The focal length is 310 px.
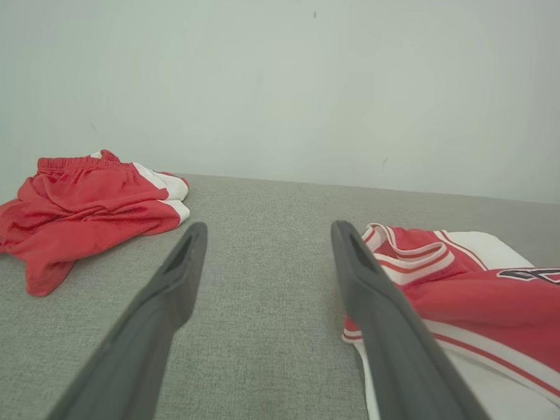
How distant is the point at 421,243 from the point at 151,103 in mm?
520

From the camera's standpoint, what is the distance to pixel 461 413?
0.05 m

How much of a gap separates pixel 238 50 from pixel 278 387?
53.9cm

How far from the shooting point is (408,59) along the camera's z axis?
0.57 metres

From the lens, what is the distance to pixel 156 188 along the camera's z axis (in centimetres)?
36.3

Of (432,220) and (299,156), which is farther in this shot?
(299,156)

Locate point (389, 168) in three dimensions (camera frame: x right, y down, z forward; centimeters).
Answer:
(23.0, -8.6, 65.5)

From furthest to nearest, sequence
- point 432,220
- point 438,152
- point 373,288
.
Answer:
1. point 438,152
2. point 432,220
3. point 373,288

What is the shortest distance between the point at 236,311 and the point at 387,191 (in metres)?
0.34

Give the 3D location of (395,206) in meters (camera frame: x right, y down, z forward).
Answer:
(0.159, -0.004, 0.428)

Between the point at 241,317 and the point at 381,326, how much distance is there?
17.8cm

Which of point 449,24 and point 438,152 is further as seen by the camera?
point 438,152

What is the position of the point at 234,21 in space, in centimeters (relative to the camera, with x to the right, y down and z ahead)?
(-7.6, -32.2, 53.1)

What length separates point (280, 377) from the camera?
0.20 m

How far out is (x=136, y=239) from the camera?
0.974 ft

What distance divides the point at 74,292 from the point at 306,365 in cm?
19.0

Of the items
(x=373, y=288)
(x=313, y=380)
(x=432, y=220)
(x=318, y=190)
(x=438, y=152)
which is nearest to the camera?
(x=373, y=288)

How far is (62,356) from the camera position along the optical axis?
0.19 metres

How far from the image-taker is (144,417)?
0.06 meters

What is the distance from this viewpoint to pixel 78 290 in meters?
0.24

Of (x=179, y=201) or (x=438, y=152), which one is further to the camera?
(x=438, y=152)

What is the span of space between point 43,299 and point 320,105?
1.726 ft

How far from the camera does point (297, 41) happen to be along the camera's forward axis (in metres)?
0.55
